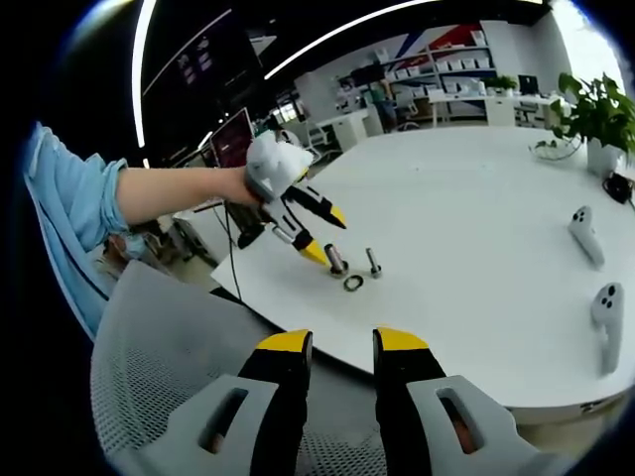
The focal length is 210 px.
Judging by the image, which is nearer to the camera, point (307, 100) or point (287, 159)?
point (287, 159)

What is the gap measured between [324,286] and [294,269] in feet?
0.35

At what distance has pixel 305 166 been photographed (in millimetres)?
247

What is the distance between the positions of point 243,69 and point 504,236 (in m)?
5.14

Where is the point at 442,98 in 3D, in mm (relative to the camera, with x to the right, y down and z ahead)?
(1423, -1818, 2008)

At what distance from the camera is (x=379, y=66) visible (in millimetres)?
2778

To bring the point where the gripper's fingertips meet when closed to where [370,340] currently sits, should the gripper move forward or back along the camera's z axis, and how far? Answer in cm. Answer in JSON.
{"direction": "forward", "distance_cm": 12.9}

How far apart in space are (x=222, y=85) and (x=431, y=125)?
15.174 ft

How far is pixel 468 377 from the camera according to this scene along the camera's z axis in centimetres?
15.9

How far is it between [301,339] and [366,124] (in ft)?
13.27

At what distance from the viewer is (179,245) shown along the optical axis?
315.8 cm

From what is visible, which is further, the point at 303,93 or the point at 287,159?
the point at 303,93

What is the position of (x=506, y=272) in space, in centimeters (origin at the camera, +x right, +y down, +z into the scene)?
(26.3, 5.1, 23.4)

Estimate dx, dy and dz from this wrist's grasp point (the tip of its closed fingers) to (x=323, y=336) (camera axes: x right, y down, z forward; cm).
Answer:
(-2.4, 9.1, 16.1)

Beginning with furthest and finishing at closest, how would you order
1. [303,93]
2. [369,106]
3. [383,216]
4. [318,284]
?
[303,93]
[369,106]
[383,216]
[318,284]

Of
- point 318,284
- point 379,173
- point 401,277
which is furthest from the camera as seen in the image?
point 379,173

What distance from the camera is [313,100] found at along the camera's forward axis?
15.366 feet

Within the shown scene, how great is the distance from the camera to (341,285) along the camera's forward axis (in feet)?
1.18

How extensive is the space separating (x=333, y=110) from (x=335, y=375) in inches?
222.07

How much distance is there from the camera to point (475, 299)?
231 mm

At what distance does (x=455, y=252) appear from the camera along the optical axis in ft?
1.02

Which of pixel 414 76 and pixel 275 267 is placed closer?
pixel 275 267

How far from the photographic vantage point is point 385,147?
0.92 m

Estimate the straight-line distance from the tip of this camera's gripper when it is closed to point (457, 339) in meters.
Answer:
0.18

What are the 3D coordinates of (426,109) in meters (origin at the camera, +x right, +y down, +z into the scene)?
(2.216, -3.054, 3.938)

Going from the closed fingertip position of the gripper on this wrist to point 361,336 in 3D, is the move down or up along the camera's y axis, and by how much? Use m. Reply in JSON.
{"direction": "down", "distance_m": 0.081}

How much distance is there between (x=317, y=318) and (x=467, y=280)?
243 mm
